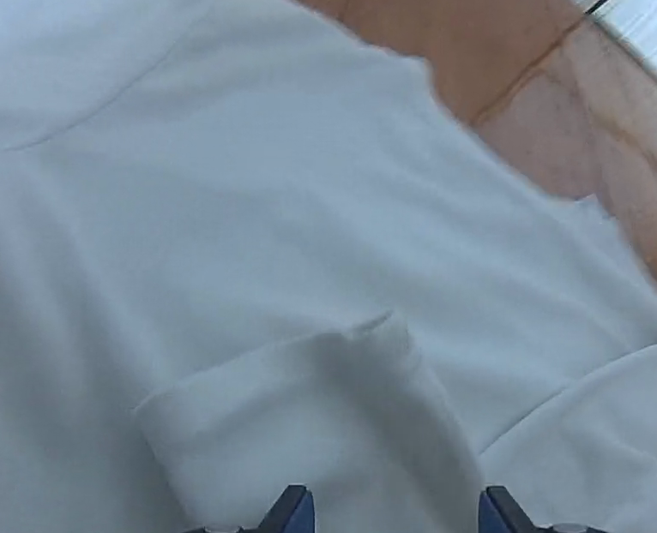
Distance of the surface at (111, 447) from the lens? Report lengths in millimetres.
182 millimetres

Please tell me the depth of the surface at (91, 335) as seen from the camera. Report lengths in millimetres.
195 millimetres

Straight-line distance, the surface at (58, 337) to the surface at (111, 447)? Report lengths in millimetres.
39 millimetres

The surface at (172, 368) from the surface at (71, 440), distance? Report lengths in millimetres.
41 millimetres

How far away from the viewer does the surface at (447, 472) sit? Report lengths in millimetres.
200 millimetres

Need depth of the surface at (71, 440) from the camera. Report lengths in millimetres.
178 millimetres

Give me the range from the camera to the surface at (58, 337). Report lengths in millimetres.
190 millimetres

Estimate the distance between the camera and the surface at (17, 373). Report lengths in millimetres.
180 millimetres

